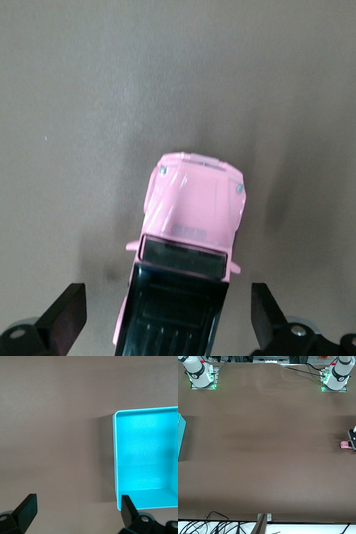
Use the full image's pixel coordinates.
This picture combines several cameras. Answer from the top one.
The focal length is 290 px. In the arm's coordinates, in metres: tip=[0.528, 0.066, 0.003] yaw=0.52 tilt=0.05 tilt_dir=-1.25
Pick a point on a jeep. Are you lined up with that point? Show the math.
Jeep: pixel (195, 209)
Where the gripper would land: (168, 289)
Offset right in the image ≈ 0.016 m
Offset up in the image ≈ 0.051 m
Image right, in the arm's axes = (cos(yaw), sin(yaw)) = (cos(0.52), sin(0.52)) = (0.868, 0.497)
Image up, in the arm's axes = (-sin(yaw), cos(yaw)) = (-0.497, 0.868)
Move = offset right * image right + offset up * image up = 0.016 * (0.868, 0.497) + 0.051 * (-0.497, 0.868) = (-0.011, 0.052) m
Target = tip + move = (0.528, 0.066) + (-0.011, 0.052) = (0.517, 0.118) m
Distance to move = sqrt((-0.011)^2 + 0.052^2) = 0.053 m
Lined up (within 0.02 m)? 0.053 >= 0.02, so no
